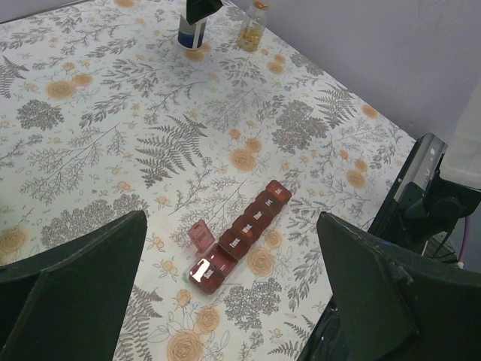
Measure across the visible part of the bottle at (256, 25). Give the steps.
Actual size ≈ 4.8 cm
Endpoints: (243, 21), (264, 28)
Apparent size = √((264 − 243)² + (28 − 21)²) = 22 px
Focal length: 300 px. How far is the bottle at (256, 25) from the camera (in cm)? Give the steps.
Depth = focal length × actual size ÷ apparent size = 300 × 4.8 ÷ 22 = 65.5 cm
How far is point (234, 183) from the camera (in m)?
0.47
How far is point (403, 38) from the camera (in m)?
0.60
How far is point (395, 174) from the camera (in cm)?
58.6
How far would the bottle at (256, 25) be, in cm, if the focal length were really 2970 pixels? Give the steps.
Depth = focal length × actual size ÷ apparent size = 2970 × 4.8 ÷ 22 = 648.0 cm
